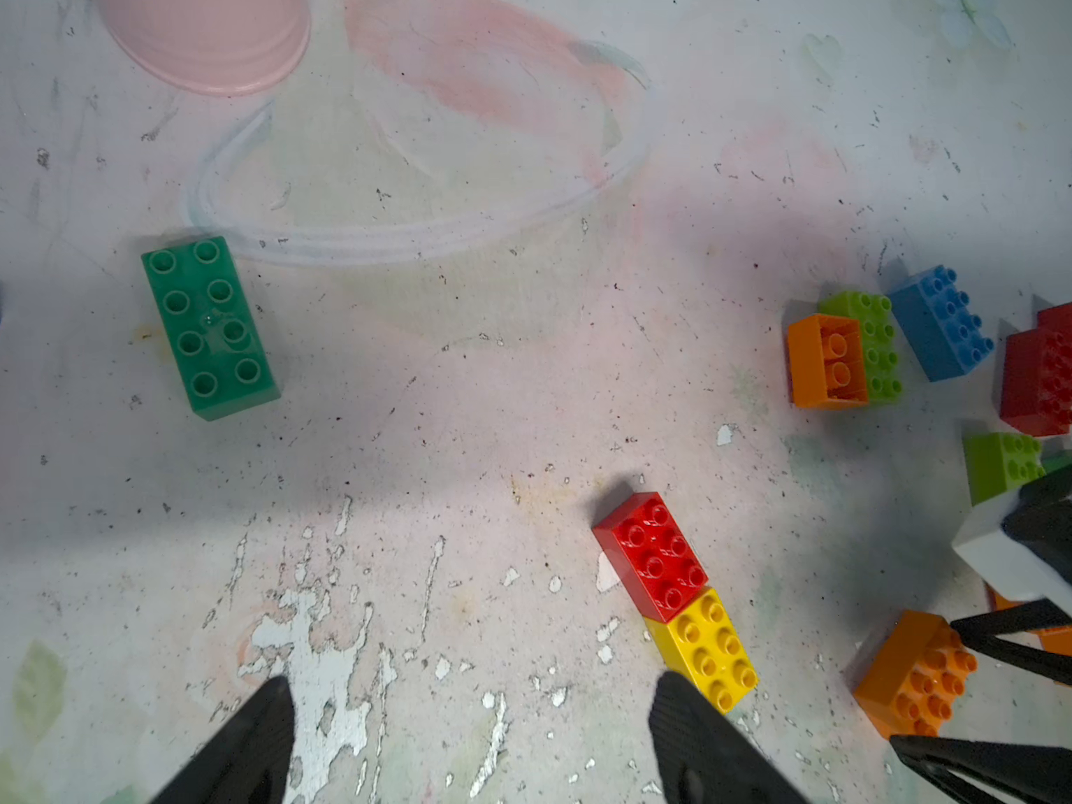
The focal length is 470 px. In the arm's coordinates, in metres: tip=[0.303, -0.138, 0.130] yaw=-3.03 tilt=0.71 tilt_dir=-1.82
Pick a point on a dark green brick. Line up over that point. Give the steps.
Dark green brick: at (210, 326)
Spot straight below the gripper: (396, 587)
Error right in the image ≈ -0.079 m
Error up in the image ≈ 0.100 m
Image right, in the arm's axes = (cos(yaw), sin(yaw)) = (cos(-3.03), sin(-3.03)) = (-0.994, -0.111)
Image up, in the arm's axes = (-sin(yaw), cos(yaw)) = (0.111, -0.994)
Move = error right · image right + error up · image up = -0.079 · (-0.994, -0.111) + 0.100 · (0.111, -0.994) = (0.090, -0.091) m
Goal = tip + move = (0.303, -0.138) + (0.090, -0.091) = (0.393, -0.229) m
Distance to move = √(0.090² + (-0.091)²) = 0.128 m
Lined up before the move (within 0.02 m)? 0.128 ≥ 0.02, so no
